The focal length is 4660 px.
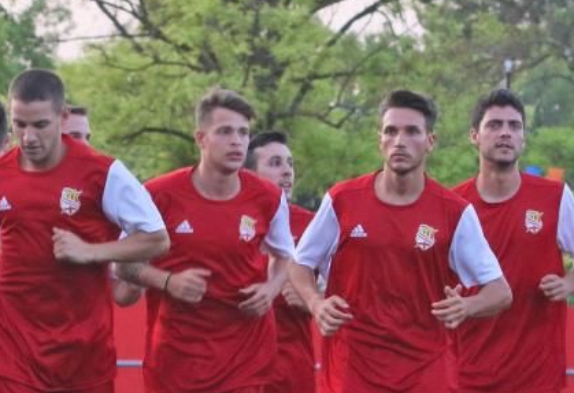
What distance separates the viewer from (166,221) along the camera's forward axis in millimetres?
20192

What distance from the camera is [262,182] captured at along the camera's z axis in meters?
20.6

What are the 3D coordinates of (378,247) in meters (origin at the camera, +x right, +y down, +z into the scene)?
(0.37, 0.21, 18.95)

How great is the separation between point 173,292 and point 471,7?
195 ft

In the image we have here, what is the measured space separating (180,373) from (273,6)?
50.6 m

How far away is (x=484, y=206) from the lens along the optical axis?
21901mm

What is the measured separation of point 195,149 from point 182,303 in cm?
5066

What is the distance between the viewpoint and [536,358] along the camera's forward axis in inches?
852

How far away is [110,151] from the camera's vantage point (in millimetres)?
70471

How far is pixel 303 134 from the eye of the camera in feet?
226

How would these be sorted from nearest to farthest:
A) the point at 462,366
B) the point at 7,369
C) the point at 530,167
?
the point at 7,369
the point at 462,366
the point at 530,167

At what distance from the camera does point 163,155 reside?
71278 mm

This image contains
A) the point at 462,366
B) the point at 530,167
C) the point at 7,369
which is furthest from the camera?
the point at 530,167

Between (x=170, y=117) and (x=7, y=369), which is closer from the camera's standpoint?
(x=7, y=369)

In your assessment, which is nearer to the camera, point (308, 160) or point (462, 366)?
point (462, 366)

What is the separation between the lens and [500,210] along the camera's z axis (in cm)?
2184

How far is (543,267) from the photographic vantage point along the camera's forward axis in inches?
853

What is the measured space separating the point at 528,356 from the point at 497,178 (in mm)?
886

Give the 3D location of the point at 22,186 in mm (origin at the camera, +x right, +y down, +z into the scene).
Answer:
(-1027, -37, 18103)

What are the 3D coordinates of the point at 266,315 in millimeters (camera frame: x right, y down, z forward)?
(-90, 522, 20418)

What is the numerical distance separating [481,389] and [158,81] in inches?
1923

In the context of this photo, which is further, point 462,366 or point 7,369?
point 462,366

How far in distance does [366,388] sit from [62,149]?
5.32 feet
